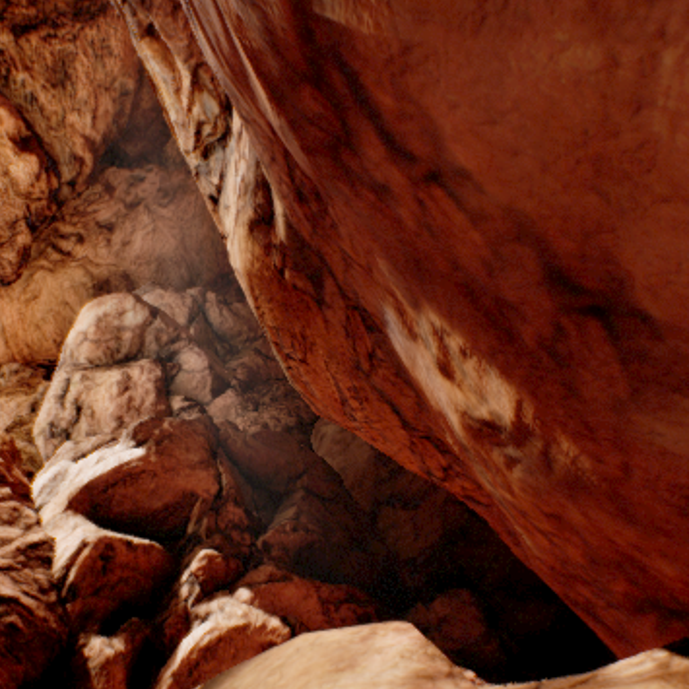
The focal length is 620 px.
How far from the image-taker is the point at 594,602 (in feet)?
26.1

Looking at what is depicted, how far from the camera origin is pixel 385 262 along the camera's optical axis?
7525 mm

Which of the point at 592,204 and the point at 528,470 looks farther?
the point at 528,470

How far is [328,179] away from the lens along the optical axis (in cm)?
665

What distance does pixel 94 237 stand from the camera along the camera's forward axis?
37817 mm

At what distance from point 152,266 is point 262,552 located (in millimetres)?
25110

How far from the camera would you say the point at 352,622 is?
59.6 feet

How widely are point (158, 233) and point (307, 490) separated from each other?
22.5 m

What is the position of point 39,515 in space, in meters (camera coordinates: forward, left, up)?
(20.07, 10.66, -5.98)

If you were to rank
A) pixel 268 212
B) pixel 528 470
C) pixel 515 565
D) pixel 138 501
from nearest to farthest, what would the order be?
pixel 528 470
pixel 268 212
pixel 138 501
pixel 515 565

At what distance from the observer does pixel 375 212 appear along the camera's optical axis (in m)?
6.39

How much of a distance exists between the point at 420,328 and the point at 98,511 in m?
15.9

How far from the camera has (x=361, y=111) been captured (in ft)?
15.8

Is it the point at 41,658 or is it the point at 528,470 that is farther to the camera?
the point at 41,658

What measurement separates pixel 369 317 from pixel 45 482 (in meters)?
17.7

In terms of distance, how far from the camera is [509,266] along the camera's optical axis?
5136mm

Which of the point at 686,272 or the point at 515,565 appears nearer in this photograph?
the point at 686,272

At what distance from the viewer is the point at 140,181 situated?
39794 millimetres

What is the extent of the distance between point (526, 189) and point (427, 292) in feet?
9.57

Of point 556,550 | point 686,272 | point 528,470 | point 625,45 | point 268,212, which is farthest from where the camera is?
point 268,212

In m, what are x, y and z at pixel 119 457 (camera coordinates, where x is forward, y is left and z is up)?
(20.05, 7.68, -3.85)

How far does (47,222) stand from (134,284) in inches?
255

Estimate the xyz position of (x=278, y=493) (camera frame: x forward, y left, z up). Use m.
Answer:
(23.61, 2.63, -5.86)
